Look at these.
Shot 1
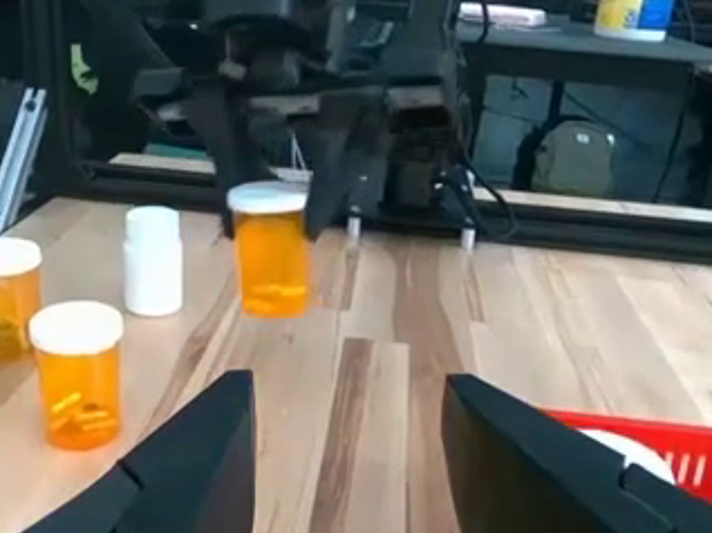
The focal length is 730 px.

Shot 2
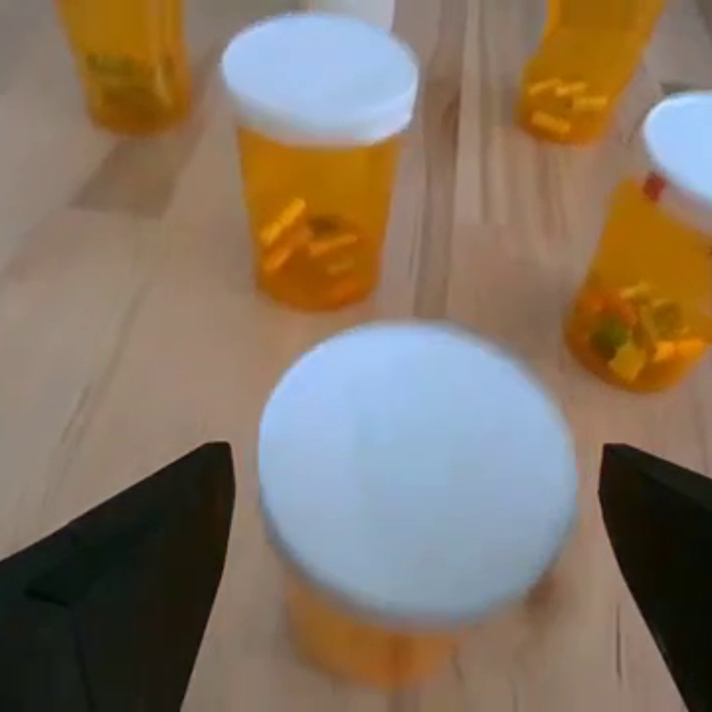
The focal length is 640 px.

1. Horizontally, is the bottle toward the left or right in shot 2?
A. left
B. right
B
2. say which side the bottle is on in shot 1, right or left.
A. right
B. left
B
